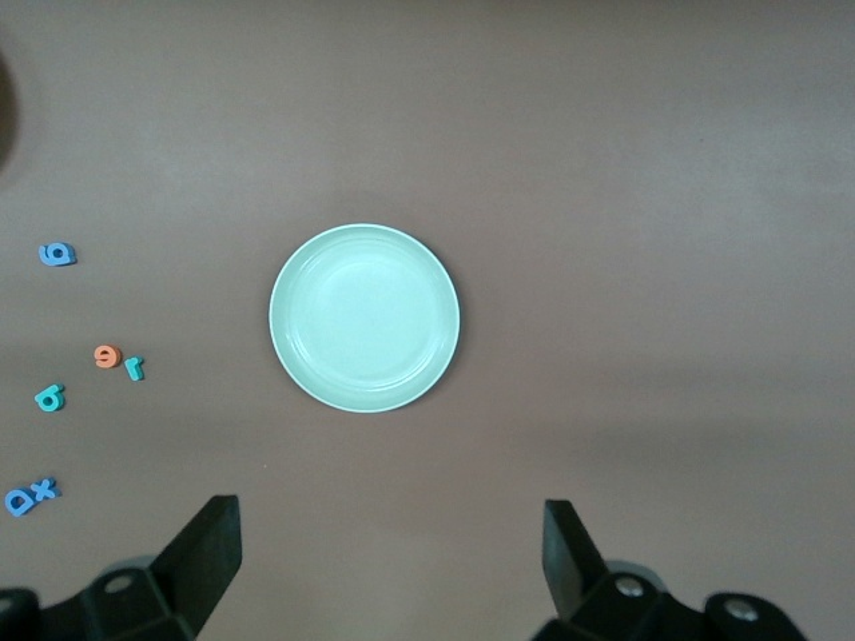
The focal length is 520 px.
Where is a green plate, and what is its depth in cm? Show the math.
Location: (364, 301)
Edge pixels: (270, 318), (458, 318)
Span in pixels = 458 − 270 = 188 px
True span ≈ 19.8 cm
Distance from the camera = focal length × true span ÷ span in pixels = 520 × 19.8 ÷ 188 = 54.8 cm
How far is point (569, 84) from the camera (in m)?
0.520
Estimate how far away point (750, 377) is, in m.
0.555
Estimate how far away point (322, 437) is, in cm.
58.4
